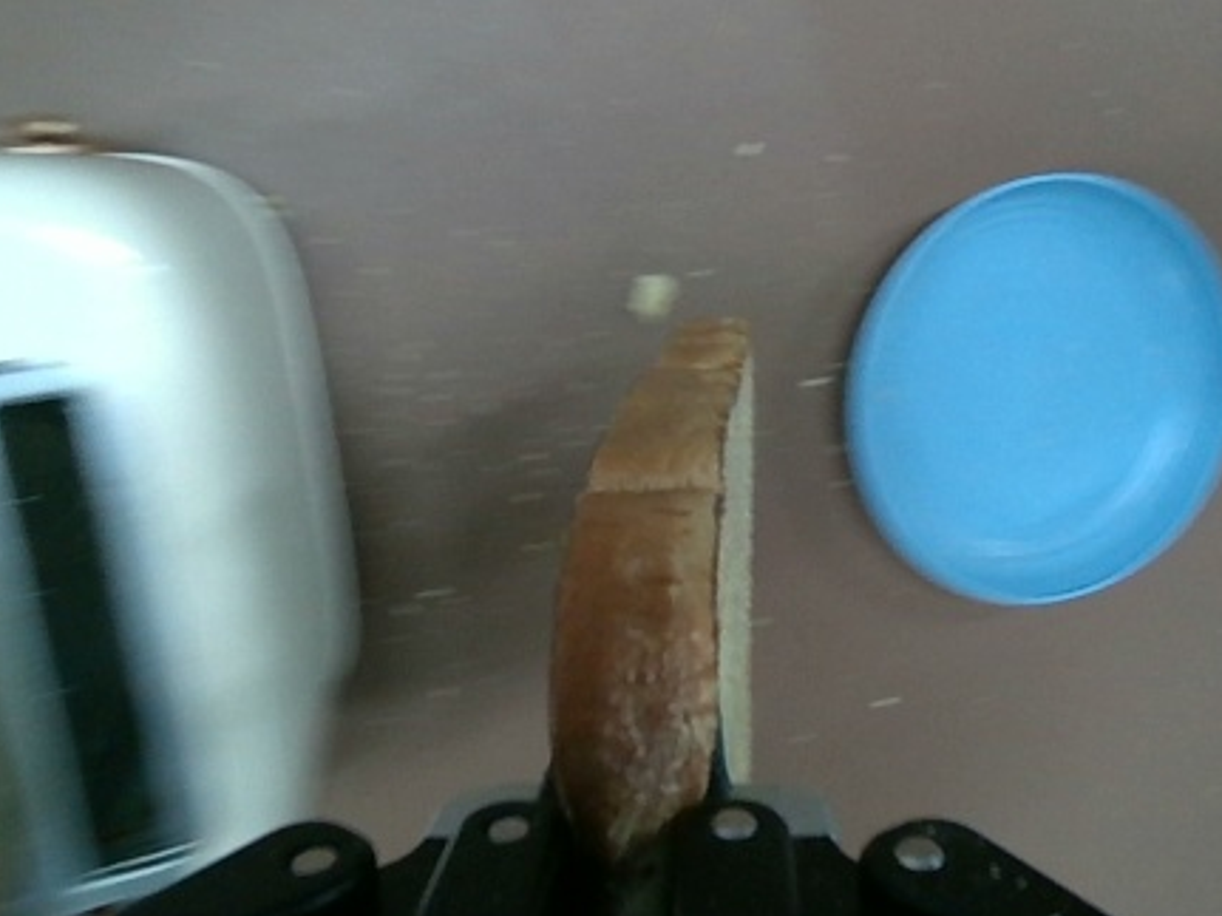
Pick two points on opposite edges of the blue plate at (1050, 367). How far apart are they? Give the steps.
Physical size ≈ 19.7 cm
Edge pixels: (1044, 177), (1044, 599)
Apparent size = 599 − 177 = 422 px
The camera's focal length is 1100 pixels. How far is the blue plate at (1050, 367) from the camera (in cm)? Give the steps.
Depth = focal length × physical size / apparent size = 1100 × 19.7 / 422 = 51.4 cm
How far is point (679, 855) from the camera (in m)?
0.11
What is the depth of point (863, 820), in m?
0.53
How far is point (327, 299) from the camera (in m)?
0.44
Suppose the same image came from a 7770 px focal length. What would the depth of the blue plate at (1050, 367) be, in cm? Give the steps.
Depth = focal length × physical size / apparent size = 7770 × 19.7 / 422 = 362.7 cm
